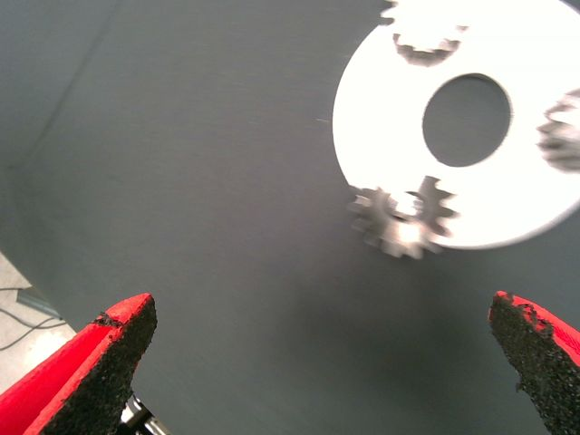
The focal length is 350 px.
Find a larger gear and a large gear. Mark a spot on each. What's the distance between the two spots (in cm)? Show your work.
Larger gear: at (428, 27), depth ≈ 17.9 cm
Large gear: at (400, 222), depth ≈ 20.3 cm
Offset across the image ≈ 10.2 cm
Depth offset = 20.3 - 17.9 = 2.4 cm
Distance = √(offset across the image² + depth offset²) = √(10.2² + 2.4²) = 10.5 cm
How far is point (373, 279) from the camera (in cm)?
21.5
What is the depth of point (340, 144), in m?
0.207
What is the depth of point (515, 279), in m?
0.194
